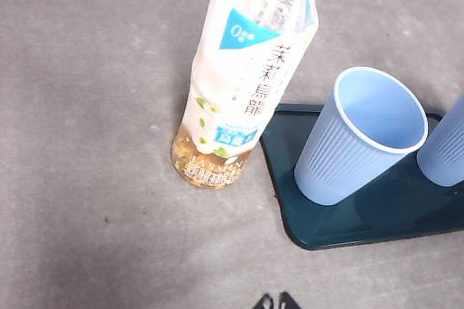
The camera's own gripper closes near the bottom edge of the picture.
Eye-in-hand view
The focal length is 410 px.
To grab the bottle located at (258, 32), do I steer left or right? Left.
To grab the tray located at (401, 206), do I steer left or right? Right.
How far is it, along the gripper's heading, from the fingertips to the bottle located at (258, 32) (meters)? 0.139m.
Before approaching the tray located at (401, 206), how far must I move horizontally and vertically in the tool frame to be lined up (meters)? Right by 0.127m and down by 0.076m.
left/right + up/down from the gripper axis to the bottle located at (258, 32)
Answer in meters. Left by 0.011m and up by 0.082m.
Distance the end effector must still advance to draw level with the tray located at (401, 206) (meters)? 0.291m.
